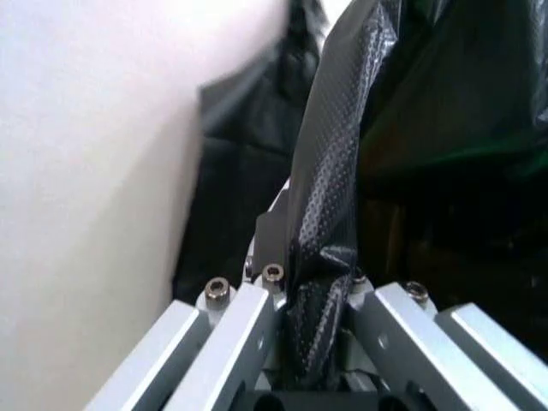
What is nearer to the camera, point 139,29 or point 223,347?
point 223,347

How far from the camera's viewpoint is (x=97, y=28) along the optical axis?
267 millimetres

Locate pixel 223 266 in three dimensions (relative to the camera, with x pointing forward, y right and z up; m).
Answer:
(0.362, -0.064, -0.058)

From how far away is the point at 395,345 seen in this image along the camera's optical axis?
72mm

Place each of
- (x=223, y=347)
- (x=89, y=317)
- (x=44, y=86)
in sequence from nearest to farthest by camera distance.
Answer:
(x=223, y=347)
(x=44, y=86)
(x=89, y=317)

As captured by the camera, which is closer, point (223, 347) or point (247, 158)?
point (223, 347)

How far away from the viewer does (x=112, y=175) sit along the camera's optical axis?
11.91 inches

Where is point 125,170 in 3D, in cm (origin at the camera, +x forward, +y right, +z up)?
(30.8, -16.4, 3.0)

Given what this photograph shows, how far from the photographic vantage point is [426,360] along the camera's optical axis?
6.2 cm

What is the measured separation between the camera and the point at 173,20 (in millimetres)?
300

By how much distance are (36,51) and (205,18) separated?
16.2cm

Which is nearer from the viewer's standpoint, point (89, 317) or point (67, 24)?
point (67, 24)

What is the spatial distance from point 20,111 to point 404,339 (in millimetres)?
330

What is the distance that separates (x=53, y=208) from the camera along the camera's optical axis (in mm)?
280

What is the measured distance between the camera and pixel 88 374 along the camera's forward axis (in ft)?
1.063

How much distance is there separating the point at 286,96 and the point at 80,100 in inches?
9.28

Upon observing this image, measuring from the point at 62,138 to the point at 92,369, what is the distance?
0.664 ft

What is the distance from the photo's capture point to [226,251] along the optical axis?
1.176ft

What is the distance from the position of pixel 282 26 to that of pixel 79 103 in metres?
0.247

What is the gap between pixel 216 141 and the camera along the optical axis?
28.4 centimetres

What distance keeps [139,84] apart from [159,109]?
0.027m

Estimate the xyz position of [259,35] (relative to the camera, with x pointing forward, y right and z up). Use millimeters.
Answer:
(354, -17, 164)

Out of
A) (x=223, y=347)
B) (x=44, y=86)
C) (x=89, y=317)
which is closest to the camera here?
(x=223, y=347)
